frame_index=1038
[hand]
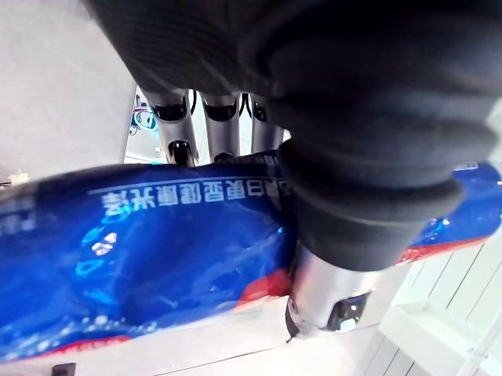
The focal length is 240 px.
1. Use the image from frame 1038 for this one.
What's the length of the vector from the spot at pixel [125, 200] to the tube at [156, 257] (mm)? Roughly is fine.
18 mm
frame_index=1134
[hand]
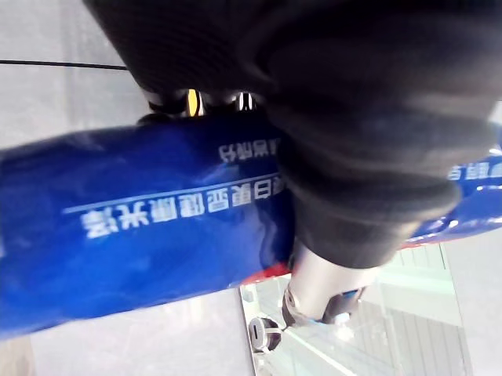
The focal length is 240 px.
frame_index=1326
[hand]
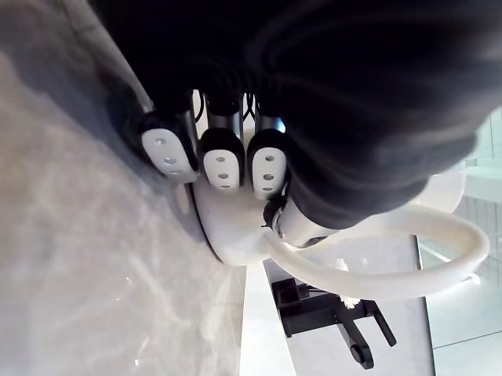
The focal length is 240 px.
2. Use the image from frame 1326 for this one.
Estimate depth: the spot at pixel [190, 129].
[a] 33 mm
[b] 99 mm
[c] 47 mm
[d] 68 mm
b
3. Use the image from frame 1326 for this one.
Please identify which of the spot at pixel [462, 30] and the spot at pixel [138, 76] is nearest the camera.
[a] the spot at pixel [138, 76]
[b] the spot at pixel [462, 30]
b
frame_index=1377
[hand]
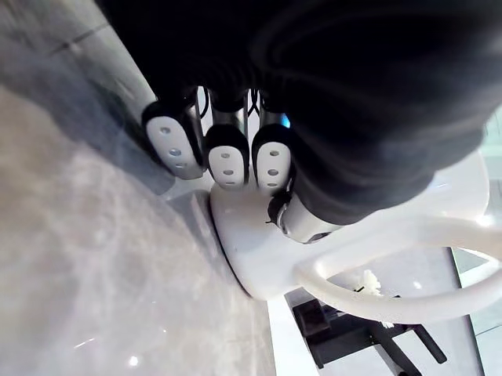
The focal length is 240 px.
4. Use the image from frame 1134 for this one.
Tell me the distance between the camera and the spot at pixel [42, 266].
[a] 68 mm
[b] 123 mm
a
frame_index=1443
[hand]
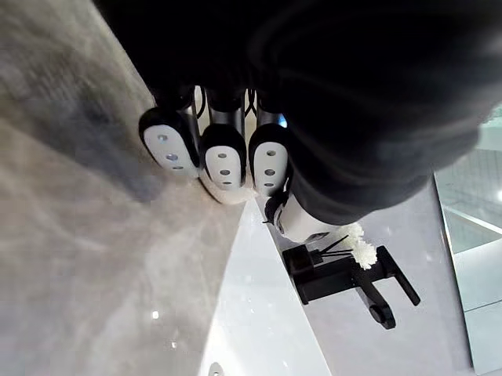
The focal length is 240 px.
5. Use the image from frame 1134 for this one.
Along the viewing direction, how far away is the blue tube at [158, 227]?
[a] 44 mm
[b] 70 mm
b
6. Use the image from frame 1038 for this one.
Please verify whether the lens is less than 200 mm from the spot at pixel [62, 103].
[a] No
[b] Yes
a
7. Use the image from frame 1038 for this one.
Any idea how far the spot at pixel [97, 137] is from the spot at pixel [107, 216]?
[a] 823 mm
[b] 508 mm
b
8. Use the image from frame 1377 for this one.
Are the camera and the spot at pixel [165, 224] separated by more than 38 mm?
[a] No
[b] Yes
b
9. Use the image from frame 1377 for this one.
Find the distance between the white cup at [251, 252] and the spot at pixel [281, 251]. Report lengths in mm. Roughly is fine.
18 mm
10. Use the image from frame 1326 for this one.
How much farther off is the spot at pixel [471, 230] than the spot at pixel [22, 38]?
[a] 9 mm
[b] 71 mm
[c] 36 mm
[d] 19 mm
b
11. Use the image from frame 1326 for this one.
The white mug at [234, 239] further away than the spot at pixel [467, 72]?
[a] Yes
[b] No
a
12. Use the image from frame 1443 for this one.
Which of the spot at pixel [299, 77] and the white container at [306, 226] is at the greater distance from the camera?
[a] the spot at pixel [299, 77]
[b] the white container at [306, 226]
b
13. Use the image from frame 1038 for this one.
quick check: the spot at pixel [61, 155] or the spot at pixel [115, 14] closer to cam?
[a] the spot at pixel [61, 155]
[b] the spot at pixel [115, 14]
b
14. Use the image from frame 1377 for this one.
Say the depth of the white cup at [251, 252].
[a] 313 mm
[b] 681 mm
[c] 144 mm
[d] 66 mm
c
